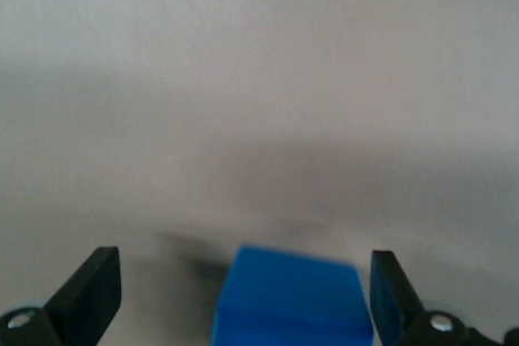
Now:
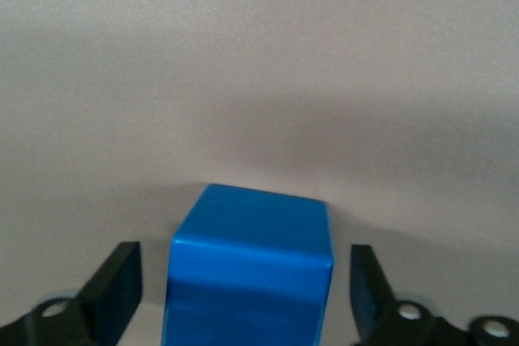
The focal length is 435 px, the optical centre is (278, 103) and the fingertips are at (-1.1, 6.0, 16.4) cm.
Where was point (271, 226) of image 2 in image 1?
[307, 292]
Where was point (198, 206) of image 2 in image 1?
[236, 270]
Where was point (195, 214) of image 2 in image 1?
[234, 278]
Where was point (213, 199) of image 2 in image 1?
[248, 263]
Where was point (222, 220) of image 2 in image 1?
[259, 285]
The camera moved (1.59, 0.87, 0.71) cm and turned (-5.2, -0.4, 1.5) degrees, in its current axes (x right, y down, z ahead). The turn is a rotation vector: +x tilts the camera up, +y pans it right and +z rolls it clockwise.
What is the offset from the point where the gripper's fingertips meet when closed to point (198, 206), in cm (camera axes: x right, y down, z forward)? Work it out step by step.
Match in image 1: (236, 270)
Lens distortion: small
Corrected for the turn = (236, 270) rotated by (5.2, 0.4, -1.5) degrees = (244, 227)
Parallax in x = 244 - 198 = 46 px
Pixels from centre = 244 - 278 = -34 px
Depth = (focal length * move right - pixels from centre * move ahead) / parallax = (435 * 1.59 - (-34) * 0.71) / 46 = (691.65 - (-24.14)) / 46 = 715.79 / 46 = 15.6 cm
Right of the camera = (x - centre x) * depth / focal length = (198 - 278) * 15.6 / 435 = -2.9 cm
Down from the camera = (y - centre y) * depth / focal length = (206 - 103) * 15.6 / 435 = 3.7 cm
Offset = (right, down, depth) - fingertips = (-2.9, 3.7, 15.6) - (-1.1, 6.0, 16.4) = (-1.8, -2.3, -0.8) cm
Between the fingers? no
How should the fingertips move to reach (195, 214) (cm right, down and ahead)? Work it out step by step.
Match in image 1: (234, 278)
Lens distortion: small
Corrected for the turn = (234, 278) rotated by (5.2, 0.4, -1.5) degrees = (242, 235)
Parallax in x = 242 - 195 = 47 px
Pixels from centre = 242 - 278 = -36 px
Depth = (focal length * move right - pixels from centre * move ahead) / parallax = (435 * 1.59 - (-36) * 0.71) / 47 = (691.65 - (-25.56)) / 47 = 717.21 / 47 = 15.3 cm
Right of the camera = (x - centre x) * depth / focal length = (195 - 278) * 15.3 / 435 = -2.9 cm
Down from the camera = (y - centre y) * depth / focal length = (214 - 103) * 15.3 / 435 = 3.9 cm
Offset = (right, down, depth) - fingertips = (-2.9, 3.9, 15.3) - (-1.1, 6.0, 16.4) = (-1.8, -2.1, -1.1) cm
Between the fingers? no
